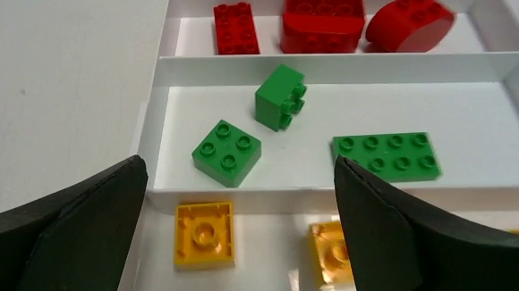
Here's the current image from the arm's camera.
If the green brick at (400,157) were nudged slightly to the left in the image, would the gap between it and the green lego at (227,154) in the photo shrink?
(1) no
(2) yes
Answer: 2
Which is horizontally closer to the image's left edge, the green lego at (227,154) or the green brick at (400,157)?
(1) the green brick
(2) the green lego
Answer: 2
